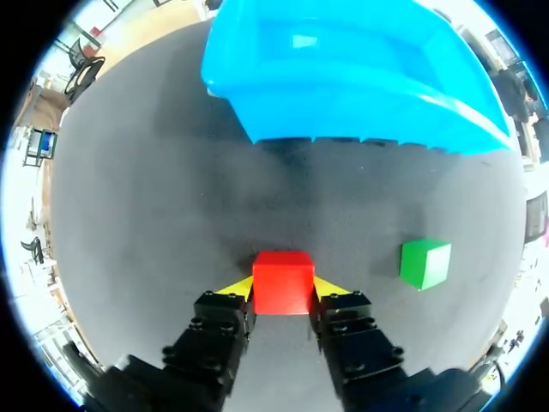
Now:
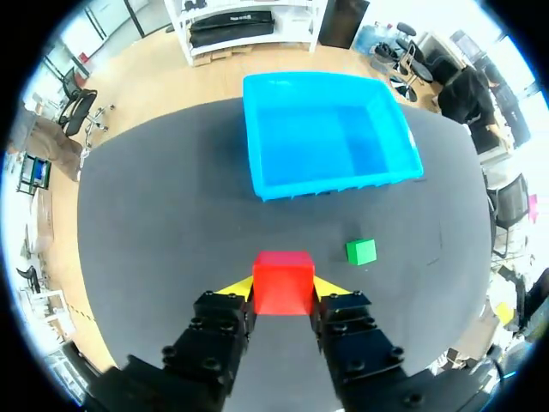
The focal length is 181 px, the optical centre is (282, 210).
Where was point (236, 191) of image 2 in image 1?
[205, 126]
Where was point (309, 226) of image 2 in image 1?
[342, 202]
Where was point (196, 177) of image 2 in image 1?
[151, 110]
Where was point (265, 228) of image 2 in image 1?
[250, 198]
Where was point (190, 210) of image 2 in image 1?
[134, 162]
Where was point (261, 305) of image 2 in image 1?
moved
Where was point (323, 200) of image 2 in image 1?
[372, 155]
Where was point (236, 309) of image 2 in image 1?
on the gripper
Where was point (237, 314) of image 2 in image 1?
on the gripper
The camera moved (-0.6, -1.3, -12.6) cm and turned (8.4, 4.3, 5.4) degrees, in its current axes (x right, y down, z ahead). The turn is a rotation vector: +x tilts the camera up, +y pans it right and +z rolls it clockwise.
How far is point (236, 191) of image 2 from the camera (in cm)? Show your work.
In image 1: (205, 126)
Lens distortion: too large to triangulate
Depth: about 23.9 cm
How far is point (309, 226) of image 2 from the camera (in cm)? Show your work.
In image 1: (342, 202)
Lens distortion: small
Without the rotation = (342, 202) rotated by (-8.4, -4.3, -5.4) degrees = (328, 224)
Parallax in x = 328 - 309 = 19 px
Pixels from centre = 328 - 282 = 46 px
Depth = (focal length * move right - pixels from centre * move ahead) / parallax = (181 * (-0.6) - 46 * (-12.6)) / 19 = (-108.6 - (-579.6)) / 19 = 471 / 19 = 24.8 cm
